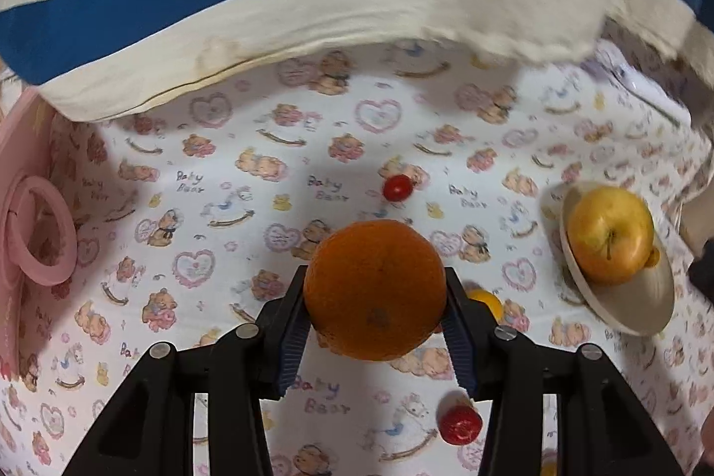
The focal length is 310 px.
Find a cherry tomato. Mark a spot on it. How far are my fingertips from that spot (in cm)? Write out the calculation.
Where the fingertips would meet: at (371, 274), depth ≈ 13.1 cm
Cherry tomato: at (398, 188), depth ≈ 25.7 cm
Ahead = object depth − fingertip depth = 25.7 − 13.1 = 12.6 cm
Right of the fingertips ≈ 2.2 cm
Down from the fingertips ≈ -4.0 cm
Distance = √(ahead² + right² + down²) = √(12.6² + 2.2² + (-4.0)²) = 13.4 cm
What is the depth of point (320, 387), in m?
0.160
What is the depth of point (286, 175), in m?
0.266
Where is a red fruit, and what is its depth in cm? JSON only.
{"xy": [460, 425], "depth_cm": 13.7}
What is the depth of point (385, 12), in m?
0.134
